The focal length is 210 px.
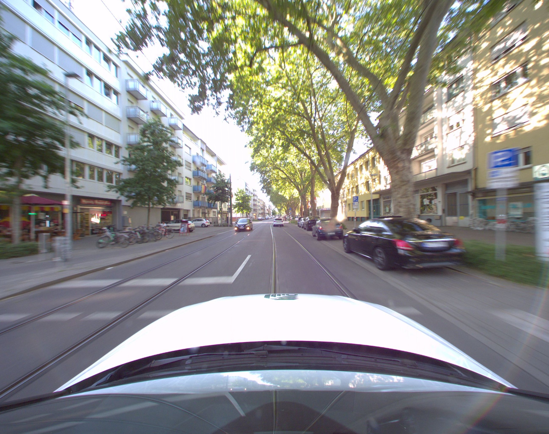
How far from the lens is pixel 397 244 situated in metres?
5.11

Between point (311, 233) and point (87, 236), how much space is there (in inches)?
791

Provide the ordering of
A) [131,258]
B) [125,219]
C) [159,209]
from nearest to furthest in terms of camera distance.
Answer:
[131,258] → [125,219] → [159,209]

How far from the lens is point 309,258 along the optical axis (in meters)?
7.49

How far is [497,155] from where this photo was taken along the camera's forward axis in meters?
4.91

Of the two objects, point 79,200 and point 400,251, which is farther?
point 79,200

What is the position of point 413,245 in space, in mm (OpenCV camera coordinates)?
(3275, 709, 4983)

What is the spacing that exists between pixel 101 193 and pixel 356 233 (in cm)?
2201

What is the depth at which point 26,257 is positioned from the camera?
8735mm

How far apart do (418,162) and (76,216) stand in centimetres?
3500

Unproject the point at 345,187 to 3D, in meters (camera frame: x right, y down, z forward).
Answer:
(16.39, -6.76, 49.72)

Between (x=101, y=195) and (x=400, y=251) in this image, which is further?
(x=101, y=195)

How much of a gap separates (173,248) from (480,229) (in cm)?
2110

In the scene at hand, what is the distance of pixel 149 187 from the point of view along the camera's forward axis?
672 inches

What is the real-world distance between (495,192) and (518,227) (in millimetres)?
4871

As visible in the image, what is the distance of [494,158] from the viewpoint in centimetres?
495

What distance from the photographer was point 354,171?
143 ft

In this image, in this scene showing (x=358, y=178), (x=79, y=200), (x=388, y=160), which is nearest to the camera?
(x=388, y=160)

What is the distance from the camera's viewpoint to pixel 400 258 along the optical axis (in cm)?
500

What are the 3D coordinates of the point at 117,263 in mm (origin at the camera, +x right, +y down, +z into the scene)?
(-5661, 1643, 7239)

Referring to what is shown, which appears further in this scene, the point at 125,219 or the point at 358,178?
the point at 358,178

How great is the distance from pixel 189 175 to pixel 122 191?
67.9ft

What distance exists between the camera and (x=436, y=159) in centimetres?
2011
